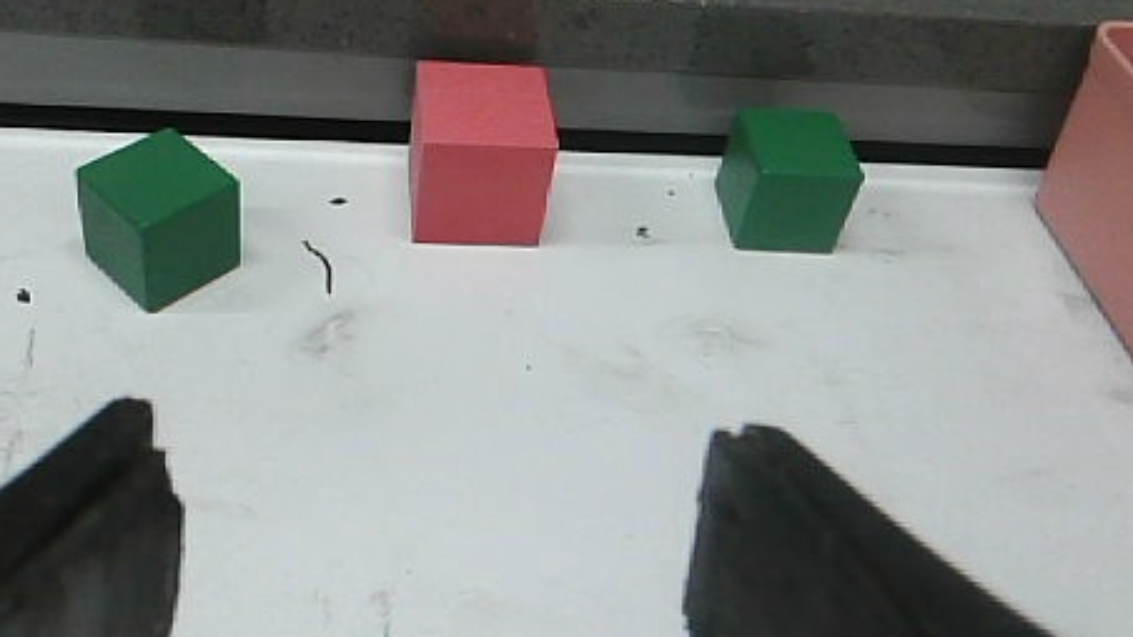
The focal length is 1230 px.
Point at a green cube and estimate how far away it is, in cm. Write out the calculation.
Pixel: (161, 204)
Edge pixels: (124, 148), (199, 285)
Apparent span = sqrt((199 - 124)^2 + (285 - 148)^2) = 156 px
Physical span ≈ 6.5 cm
Depth = focal length * physical span / apparent span = 1230 * 6.5 / 156 = 51.2 cm
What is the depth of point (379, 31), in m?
0.571
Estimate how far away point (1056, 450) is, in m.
0.513
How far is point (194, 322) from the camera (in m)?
0.515
